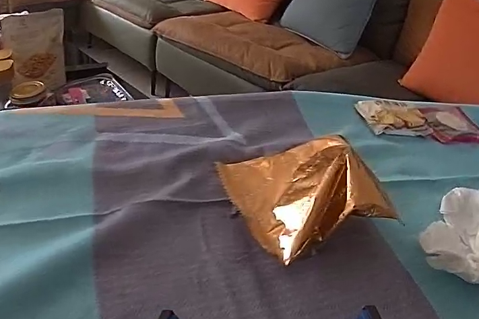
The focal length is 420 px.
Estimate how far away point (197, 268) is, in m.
0.202
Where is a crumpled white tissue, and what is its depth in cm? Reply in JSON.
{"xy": [476, 242], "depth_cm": 23.4}
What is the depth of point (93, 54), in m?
1.952
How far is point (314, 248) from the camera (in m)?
0.223
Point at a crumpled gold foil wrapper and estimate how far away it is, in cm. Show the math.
Position in the image: (309, 193)
Opposite edges: (244, 218), (366, 165)
Apparent size = √((366 − 244)² + (218 − 165)²) = 133 px
Real size ≈ 7.3 cm
Distance = focal length × real size ÷ apparent size = 420 × 7.3 ÷ 133 = 23.1 cm
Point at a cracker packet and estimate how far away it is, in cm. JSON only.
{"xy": [389, 118], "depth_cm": 35.3}
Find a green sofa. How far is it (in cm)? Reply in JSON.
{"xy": [395, 15], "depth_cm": 138.7}
